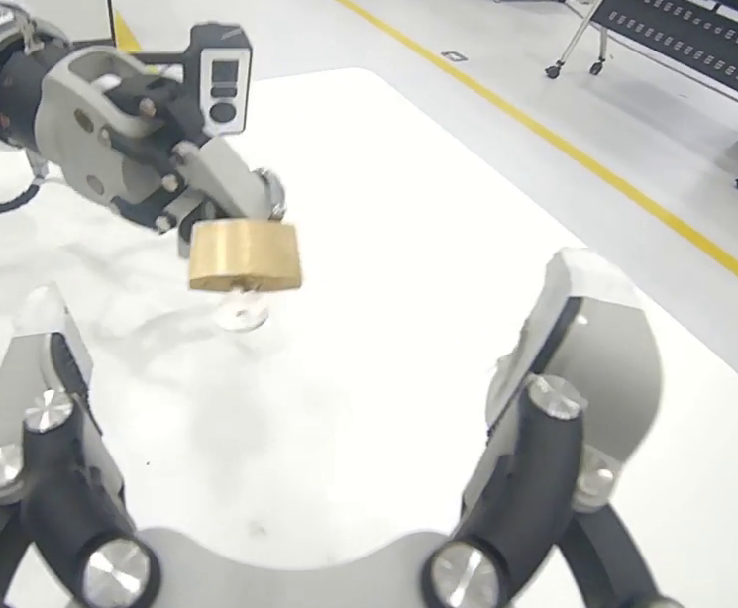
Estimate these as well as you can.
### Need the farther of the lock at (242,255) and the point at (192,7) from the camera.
the point at (192,7)

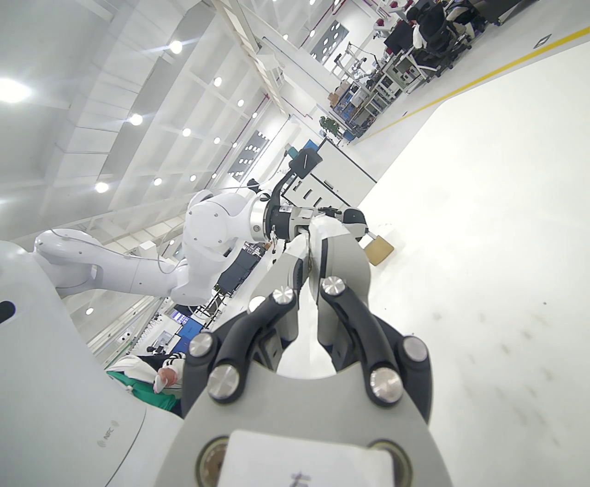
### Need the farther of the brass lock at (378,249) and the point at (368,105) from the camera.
the point at (368,105)

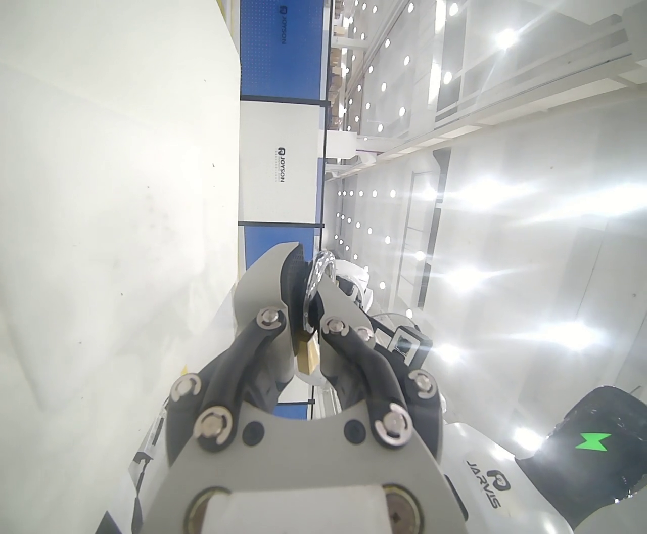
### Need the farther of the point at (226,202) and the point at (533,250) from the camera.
the point at (533,250)

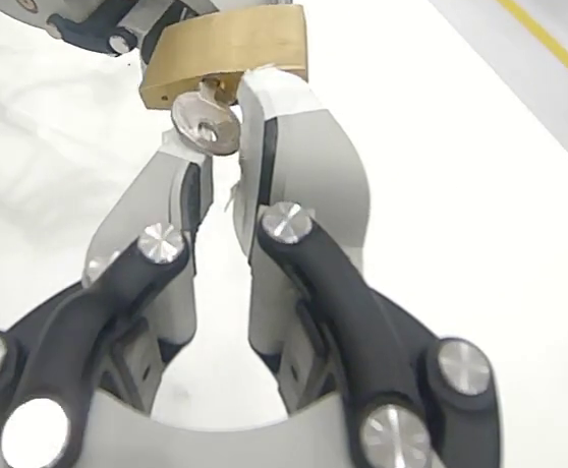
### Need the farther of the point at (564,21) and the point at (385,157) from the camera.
the point at (564,21)

